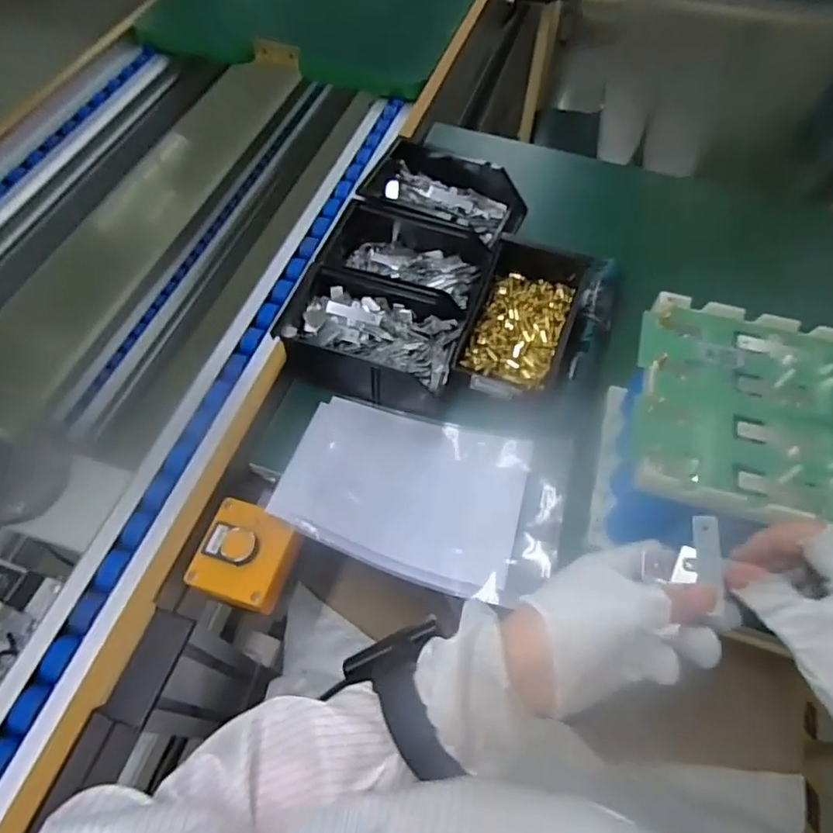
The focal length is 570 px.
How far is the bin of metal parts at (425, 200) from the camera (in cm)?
69.3
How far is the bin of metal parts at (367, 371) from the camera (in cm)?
59.3
